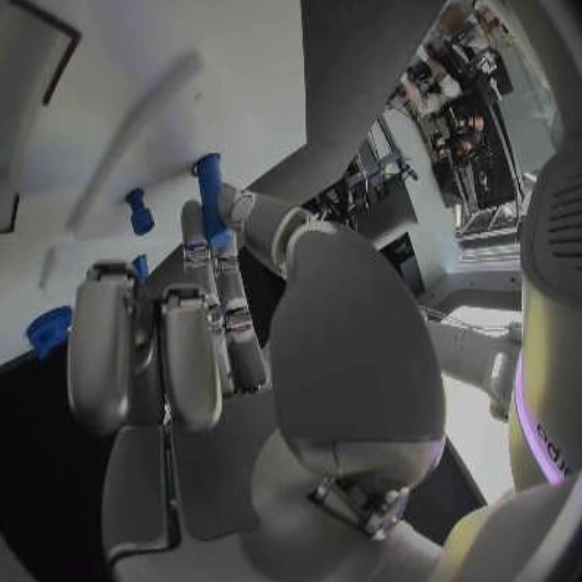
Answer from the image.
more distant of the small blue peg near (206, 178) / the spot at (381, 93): spot at (381, 93)
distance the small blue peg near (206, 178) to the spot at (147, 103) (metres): 0.05
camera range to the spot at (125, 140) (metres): 0.06
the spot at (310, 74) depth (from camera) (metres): 0.10
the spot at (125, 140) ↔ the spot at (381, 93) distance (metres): 0.25
